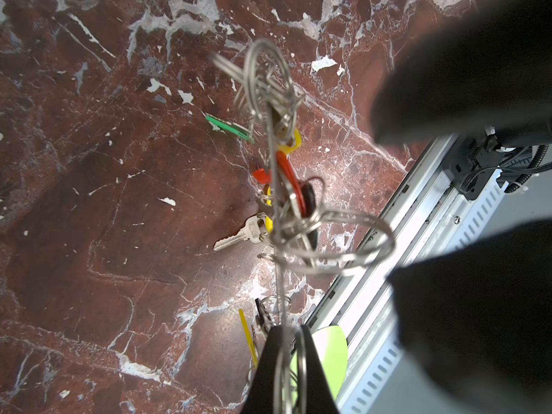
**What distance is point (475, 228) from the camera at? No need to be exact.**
About 300 millimetres.

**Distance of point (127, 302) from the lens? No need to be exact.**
About 204 millimetres.

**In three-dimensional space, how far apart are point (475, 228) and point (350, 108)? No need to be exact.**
Just about 240 millimetres.

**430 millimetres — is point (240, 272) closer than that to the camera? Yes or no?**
Yes.

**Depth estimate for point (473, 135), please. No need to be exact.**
Around 277 millimetres.

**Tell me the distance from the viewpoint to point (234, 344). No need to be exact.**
It's roughly 232 millimetres from the lens.

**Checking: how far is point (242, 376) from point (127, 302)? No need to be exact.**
They're about 129 millimetres apart.

